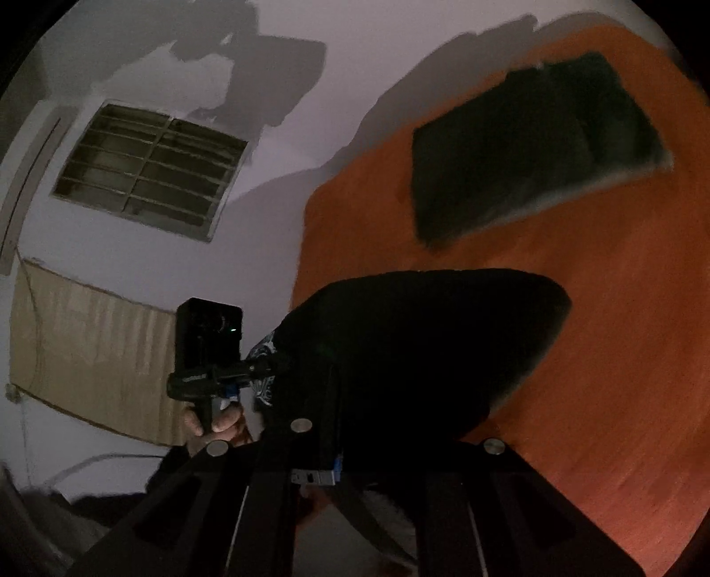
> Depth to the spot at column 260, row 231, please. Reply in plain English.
From the lens, the spot at column 260, row 231 is about 125.3 cm away.
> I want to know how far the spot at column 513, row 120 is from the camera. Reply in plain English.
From where the picture was taken, the spot at column 513, row 120 is about 32.1 cm away.
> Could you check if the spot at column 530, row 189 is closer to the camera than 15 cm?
No
